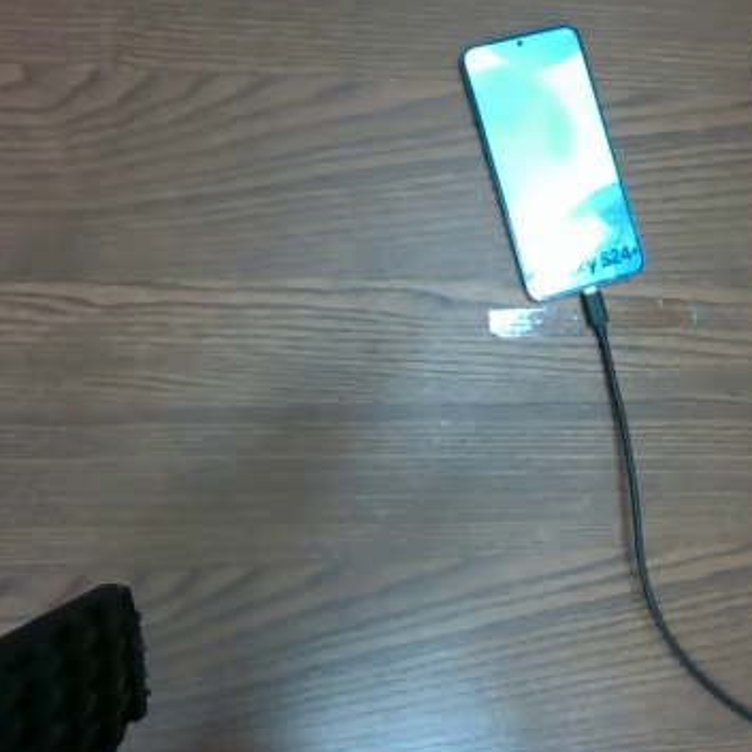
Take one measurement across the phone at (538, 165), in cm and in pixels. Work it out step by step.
Real span ≈ 7.3 cm
Edges: (495, 178), (610, 145)
Span in pixels = √((610 − 495)² + (178 − 145)²) = 120 px
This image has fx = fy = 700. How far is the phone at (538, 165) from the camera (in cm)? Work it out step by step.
Distance = focal length × real span ÷ span in pixels = 700 × 7.3 ÷ 120 = 42.6 cm
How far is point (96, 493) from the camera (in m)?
0.381
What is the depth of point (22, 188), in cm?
38.0
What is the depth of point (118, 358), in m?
0.384
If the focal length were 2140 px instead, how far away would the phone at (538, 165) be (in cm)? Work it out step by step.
Distance = focal length × real span ÷ span in pixels = 2140 × 7.3 ÷ 120 = 130.2 cm
